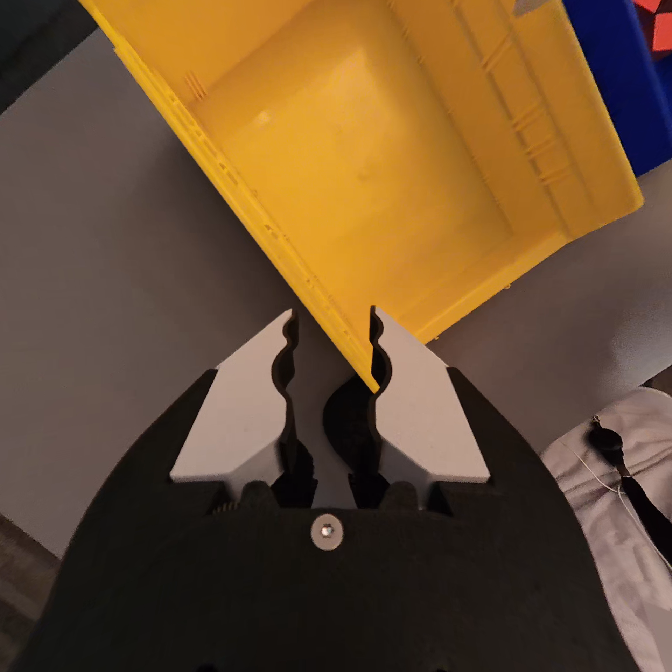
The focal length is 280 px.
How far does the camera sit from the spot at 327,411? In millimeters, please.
299 millimeters.

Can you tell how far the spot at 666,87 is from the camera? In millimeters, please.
263 millimeters.

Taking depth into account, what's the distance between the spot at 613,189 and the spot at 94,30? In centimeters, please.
40.8 centimeters.

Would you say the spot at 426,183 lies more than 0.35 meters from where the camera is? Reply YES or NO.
NO.

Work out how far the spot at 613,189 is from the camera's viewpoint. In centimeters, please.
18.9 centimeters.

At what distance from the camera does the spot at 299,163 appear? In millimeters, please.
256 millimeters.

